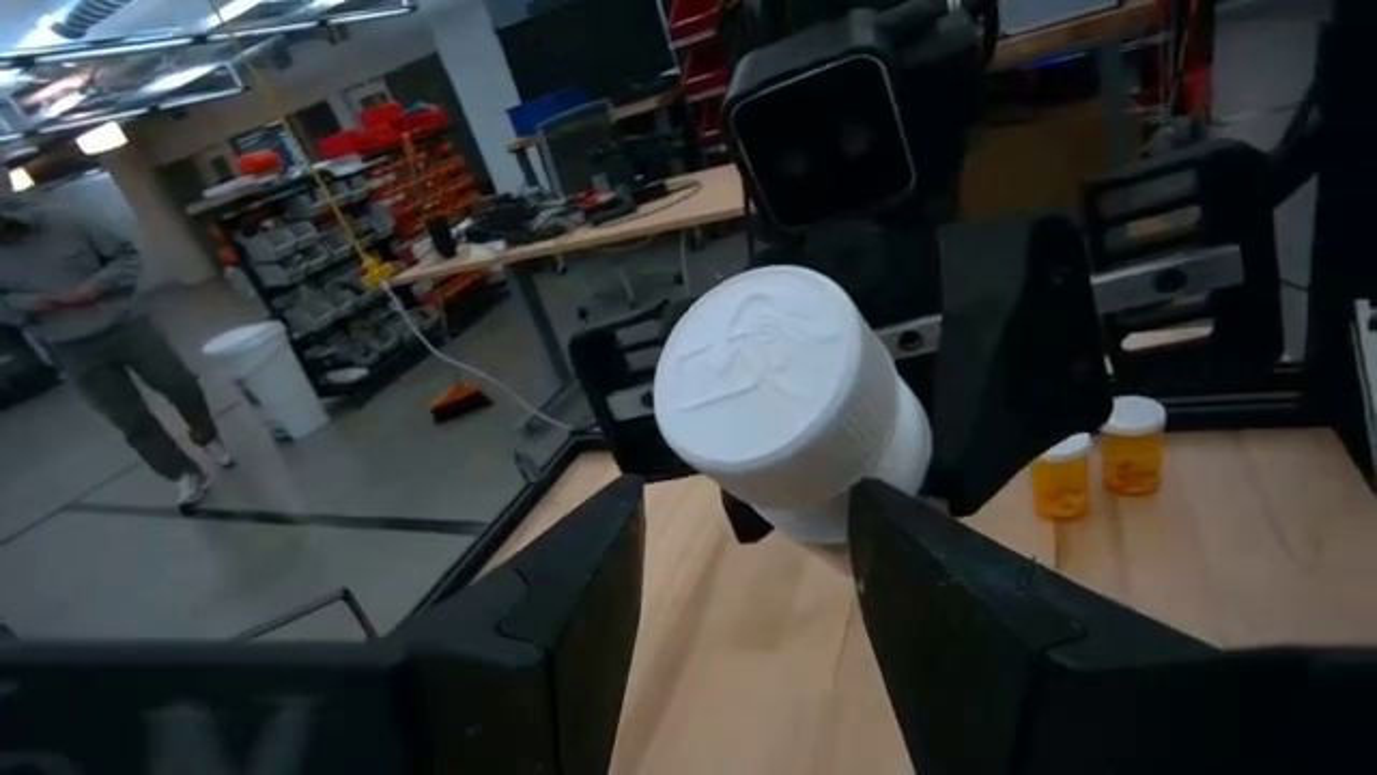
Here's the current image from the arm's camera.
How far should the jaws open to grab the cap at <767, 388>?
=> Approximately 3.6 cm
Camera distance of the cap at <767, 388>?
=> Approximately 9.8 cm
